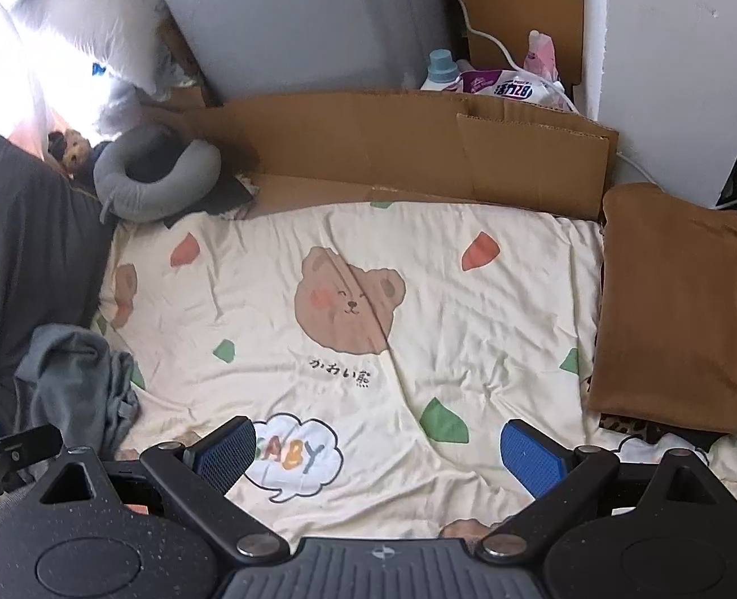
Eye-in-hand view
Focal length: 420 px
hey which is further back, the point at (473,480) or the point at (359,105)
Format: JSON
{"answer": "point at (359,105)"}
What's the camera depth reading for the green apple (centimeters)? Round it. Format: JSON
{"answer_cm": null}
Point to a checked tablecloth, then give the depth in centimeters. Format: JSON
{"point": null, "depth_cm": null}
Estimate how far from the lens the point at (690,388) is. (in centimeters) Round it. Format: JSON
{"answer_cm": 39}
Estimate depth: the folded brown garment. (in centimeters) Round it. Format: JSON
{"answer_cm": 42}
